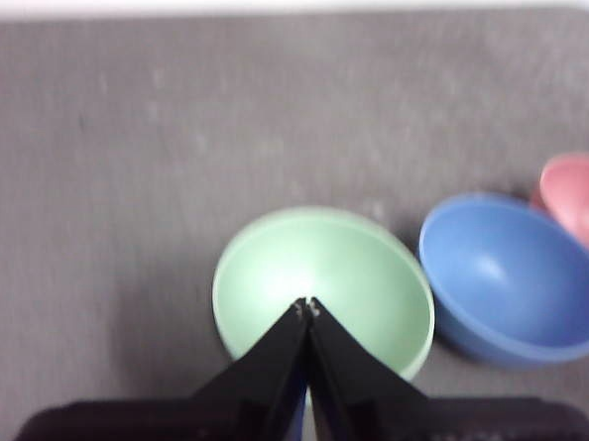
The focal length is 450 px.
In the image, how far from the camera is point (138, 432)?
2.10 inches

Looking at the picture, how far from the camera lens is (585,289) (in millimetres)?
354

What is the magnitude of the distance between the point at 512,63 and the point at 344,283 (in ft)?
1.844

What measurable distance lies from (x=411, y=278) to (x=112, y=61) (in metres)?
0.481

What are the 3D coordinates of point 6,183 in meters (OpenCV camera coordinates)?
(-0.270, -0.034, 0.432)

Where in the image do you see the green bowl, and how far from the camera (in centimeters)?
(321,289), 37.6 centimeters

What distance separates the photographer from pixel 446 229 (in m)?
0.395

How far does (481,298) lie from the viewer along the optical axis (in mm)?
397

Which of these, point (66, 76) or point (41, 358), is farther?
point (66, 76)

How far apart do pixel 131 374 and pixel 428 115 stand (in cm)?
47.2

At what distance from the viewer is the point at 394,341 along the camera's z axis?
12.77 inches

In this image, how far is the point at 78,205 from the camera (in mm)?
424

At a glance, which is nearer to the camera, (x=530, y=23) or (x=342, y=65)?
(x=342, y=65)

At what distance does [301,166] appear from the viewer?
49.7 cm

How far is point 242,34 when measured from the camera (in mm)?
685

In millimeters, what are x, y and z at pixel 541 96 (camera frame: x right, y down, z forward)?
(369, -185, 665)

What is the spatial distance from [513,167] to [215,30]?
18.30 inches

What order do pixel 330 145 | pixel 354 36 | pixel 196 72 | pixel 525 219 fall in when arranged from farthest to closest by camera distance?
1. pixel 354 36
2. pixel 196 72
3. pixel 330 145
4. pixel 525 219
